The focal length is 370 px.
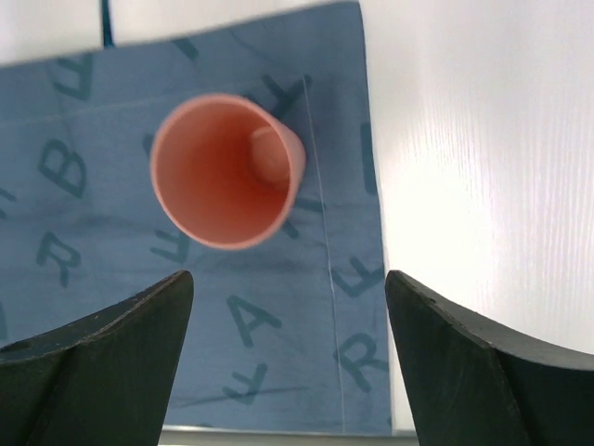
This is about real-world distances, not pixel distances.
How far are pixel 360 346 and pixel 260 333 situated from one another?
0.335ft

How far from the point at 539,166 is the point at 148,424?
32.3 cm

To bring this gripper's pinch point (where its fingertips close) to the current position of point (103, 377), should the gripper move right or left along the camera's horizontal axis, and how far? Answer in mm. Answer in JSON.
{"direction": "left", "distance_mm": 39}

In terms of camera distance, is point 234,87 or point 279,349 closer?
point 234,87

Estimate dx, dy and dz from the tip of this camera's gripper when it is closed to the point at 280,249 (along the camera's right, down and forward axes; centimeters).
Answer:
(-1.2, 0.2, 19.7)

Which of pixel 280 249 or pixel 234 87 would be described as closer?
pixel 234 87

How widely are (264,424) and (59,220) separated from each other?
312 millimetres

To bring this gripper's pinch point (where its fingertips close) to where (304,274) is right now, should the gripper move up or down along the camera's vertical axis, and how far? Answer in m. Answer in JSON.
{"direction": "down", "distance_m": 0.026}

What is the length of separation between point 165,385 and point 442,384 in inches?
3.35

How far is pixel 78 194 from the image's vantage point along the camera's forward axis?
0.37m

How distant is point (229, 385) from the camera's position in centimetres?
39.7

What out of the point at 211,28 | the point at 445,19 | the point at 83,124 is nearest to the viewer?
the point at 445,19

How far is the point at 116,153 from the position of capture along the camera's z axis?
35.1 cm

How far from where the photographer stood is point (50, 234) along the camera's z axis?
386 millimetres

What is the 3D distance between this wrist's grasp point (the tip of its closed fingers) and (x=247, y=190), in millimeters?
174

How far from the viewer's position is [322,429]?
39.1 centimetres

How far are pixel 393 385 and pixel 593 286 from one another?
0.20 m

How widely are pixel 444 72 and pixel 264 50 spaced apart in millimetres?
148

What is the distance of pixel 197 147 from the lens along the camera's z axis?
0.803ft

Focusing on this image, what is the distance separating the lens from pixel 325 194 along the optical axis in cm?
32.7

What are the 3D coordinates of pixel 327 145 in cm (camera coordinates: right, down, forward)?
(2.6, -7.0, 31.6)

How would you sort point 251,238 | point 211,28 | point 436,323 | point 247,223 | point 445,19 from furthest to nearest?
point 211,28 > point 445,19 > point 247,223 > point 251,238 > point 436,323

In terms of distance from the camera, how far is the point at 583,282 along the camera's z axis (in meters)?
0.31

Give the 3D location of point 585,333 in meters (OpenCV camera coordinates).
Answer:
(0.257, 0.095, 0.320)

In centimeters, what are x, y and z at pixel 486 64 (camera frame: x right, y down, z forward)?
(14.8, -12.6, 28.1)

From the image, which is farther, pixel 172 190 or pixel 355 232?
pixel 355 232

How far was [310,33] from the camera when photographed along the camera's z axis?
0.30 metres
